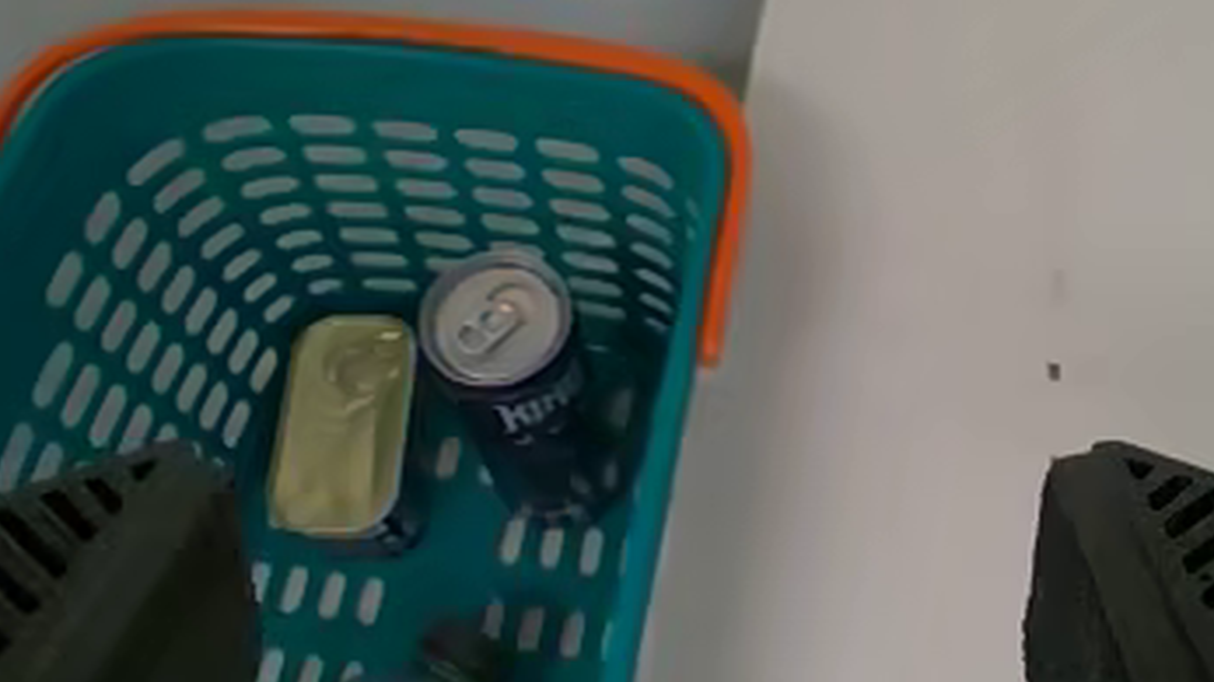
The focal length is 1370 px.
**Question:** Range to the dark can at pixel [502, 344] (inches)?
**Answer:** approx. 19.1 inches

**Question:** For my lab report, what is the width of the gold-lidded tin (inches)?
**Answer:** approx. 2.2 inches

**Question:** From the camera, how far is the gold-lidded tin (inches)?
**Answer:** approx. 23.1 inches

**Question:** Planning a pinch grasp on the dark can at pixel [502, 344]: how wide is it (inches)?
**Answer:** approx. 1.9 inches

